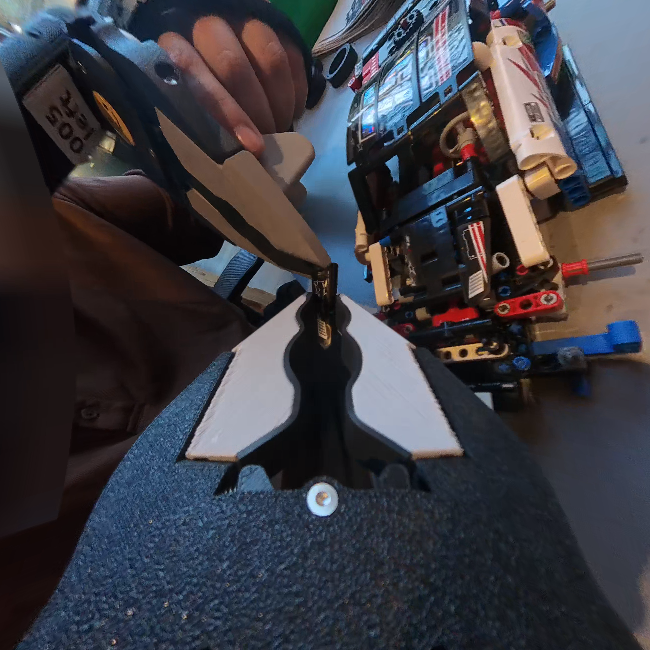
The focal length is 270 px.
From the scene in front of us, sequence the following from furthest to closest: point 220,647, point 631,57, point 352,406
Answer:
point 631,57
point 352,406
point 220,647

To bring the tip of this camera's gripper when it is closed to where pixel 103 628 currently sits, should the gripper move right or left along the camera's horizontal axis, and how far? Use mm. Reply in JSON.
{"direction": "left", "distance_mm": 30}

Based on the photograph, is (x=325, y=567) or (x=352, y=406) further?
(x=352, y=406)

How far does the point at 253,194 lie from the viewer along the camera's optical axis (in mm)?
125

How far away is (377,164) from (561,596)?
0.569 feet

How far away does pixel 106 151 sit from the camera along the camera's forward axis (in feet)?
10.66

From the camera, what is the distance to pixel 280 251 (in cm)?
15.1

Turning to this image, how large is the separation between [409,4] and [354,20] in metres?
0.18

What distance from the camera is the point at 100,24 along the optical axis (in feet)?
0.38

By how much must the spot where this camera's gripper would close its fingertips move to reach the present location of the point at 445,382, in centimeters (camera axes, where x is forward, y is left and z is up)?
(-7.0, -3.7, -3.2)

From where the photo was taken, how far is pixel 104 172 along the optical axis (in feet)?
10.72

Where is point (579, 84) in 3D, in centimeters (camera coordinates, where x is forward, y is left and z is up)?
(14.0, -13.0, 12.3)

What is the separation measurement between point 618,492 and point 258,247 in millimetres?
191

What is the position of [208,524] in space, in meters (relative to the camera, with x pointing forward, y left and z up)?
(0.048, 0.021, -0.035)

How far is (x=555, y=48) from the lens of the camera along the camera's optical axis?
138 millimetres

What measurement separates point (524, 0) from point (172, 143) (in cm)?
19.0

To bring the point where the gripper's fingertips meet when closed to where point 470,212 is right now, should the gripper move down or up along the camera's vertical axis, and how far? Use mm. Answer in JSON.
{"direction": "up", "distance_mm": 37}

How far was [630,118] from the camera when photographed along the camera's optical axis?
12.8 cm

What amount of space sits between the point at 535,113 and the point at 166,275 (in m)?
0.33

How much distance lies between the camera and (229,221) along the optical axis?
15.9 centimetres

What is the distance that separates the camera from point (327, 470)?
318 mm

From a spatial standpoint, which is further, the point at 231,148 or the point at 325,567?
the point at 231,148

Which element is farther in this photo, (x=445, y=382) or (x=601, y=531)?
(x=601, y=531)

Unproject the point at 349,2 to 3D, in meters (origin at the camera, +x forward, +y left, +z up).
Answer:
(0.370, -0.033, 0.438)

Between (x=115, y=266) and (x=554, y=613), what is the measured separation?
14.10 inches

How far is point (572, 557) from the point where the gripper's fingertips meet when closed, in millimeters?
126

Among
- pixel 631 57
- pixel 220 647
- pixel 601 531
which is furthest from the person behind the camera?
pixel 631 57
